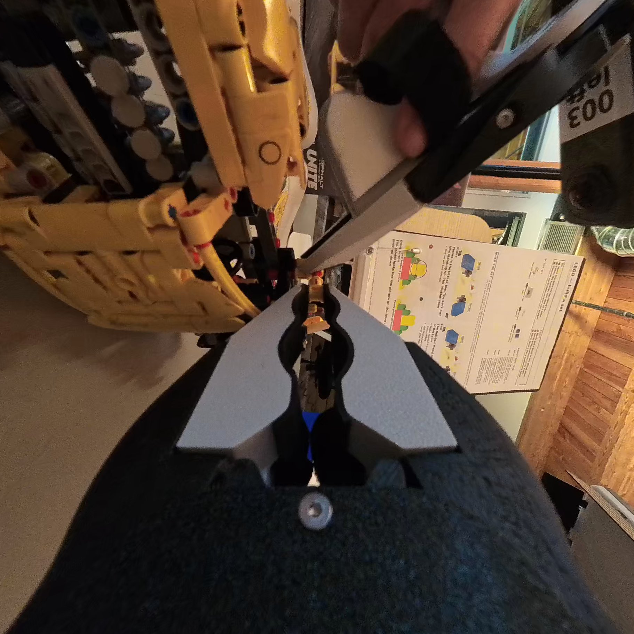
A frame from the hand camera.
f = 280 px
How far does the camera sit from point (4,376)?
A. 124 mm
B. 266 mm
A. 124 mm

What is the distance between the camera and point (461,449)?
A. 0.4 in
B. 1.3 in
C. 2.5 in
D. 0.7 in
C. 2.5 in

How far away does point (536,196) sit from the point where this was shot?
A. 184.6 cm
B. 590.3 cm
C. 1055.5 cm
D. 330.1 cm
D. 330.1 cm

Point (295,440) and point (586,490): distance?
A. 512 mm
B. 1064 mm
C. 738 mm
C. 738 mm

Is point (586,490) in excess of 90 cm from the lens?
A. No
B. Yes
A. No

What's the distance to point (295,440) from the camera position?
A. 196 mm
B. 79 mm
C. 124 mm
B. 79 mm

